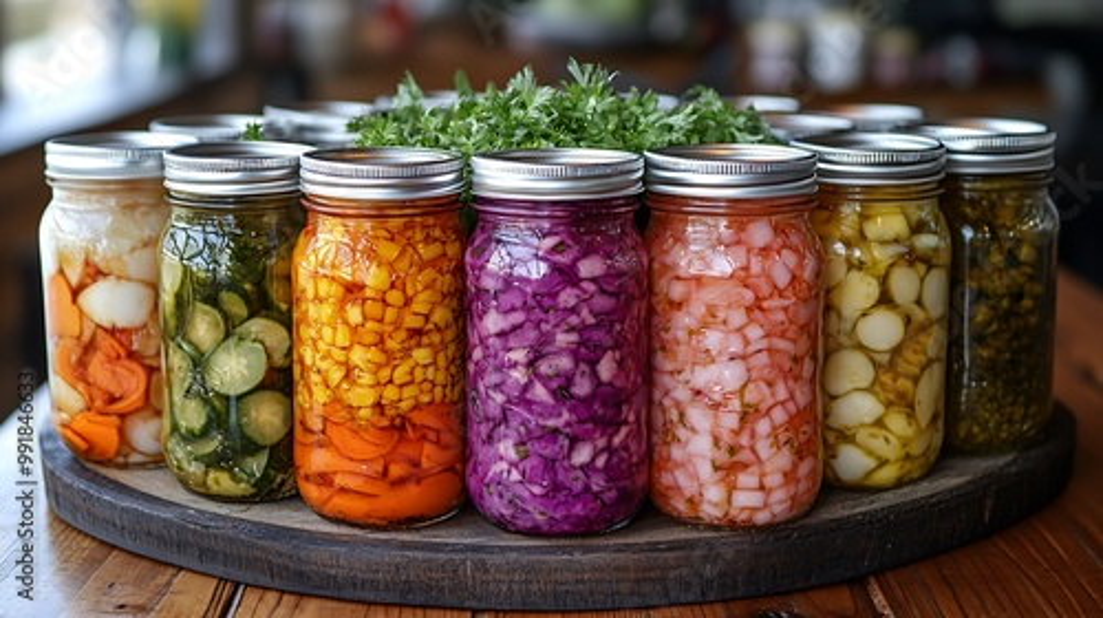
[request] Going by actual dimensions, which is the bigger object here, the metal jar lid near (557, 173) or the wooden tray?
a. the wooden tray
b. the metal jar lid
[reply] a.
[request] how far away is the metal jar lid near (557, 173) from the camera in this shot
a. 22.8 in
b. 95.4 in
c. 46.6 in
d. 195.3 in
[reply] c.
